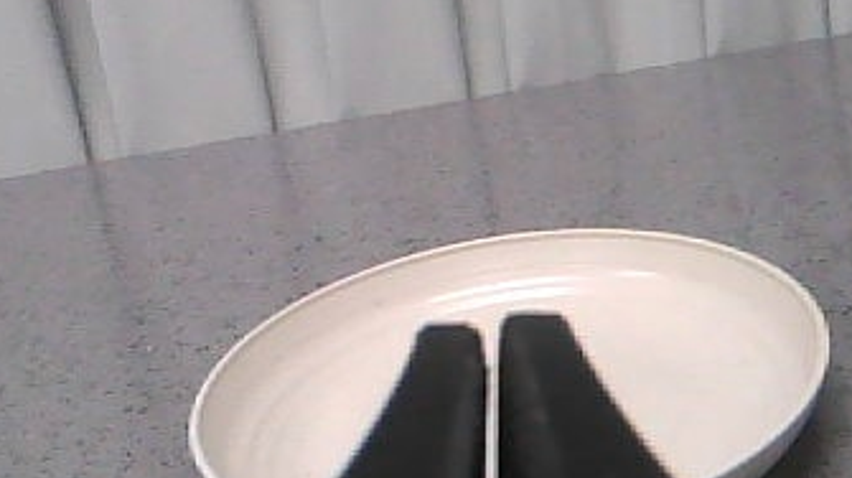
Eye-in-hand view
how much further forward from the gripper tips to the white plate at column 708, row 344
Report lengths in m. 0.256
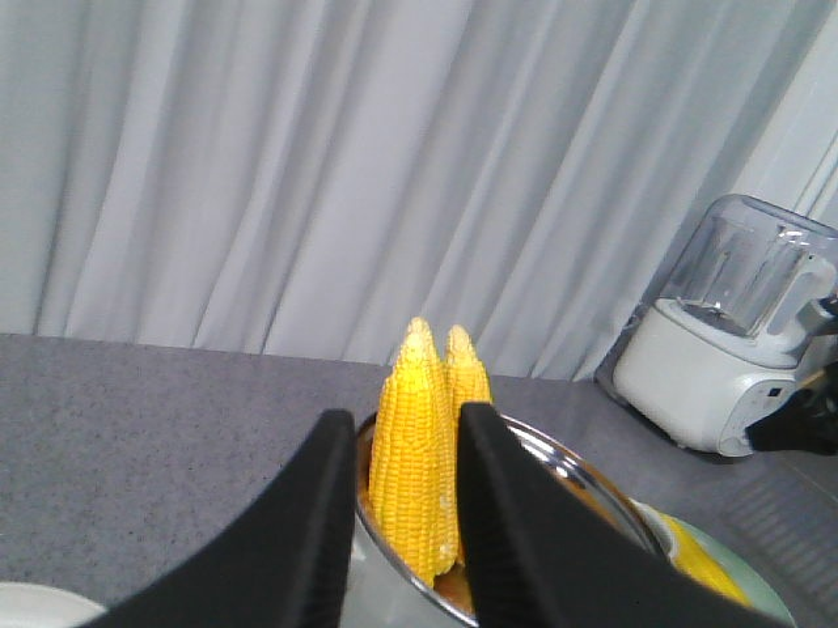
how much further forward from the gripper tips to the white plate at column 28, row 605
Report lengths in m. 0.190
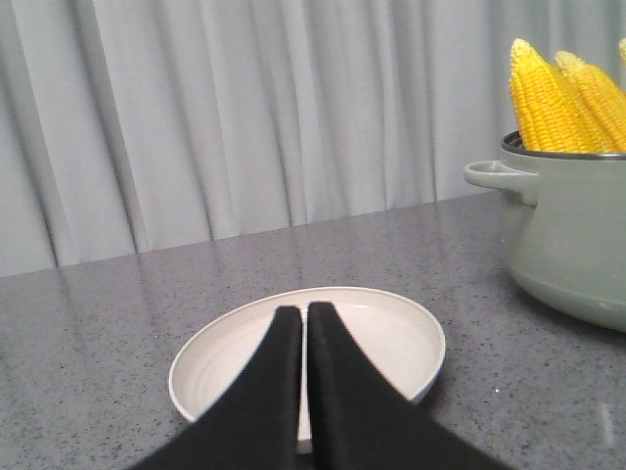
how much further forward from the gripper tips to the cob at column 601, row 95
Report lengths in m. 0.351
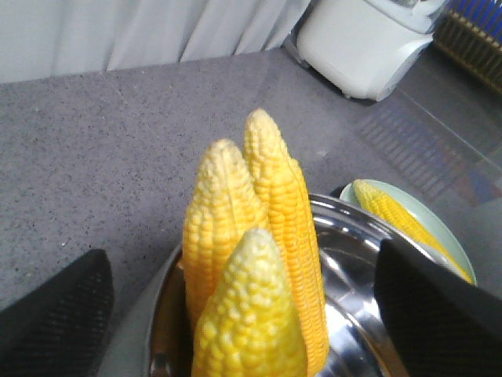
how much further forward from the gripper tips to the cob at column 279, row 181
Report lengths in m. 0.085
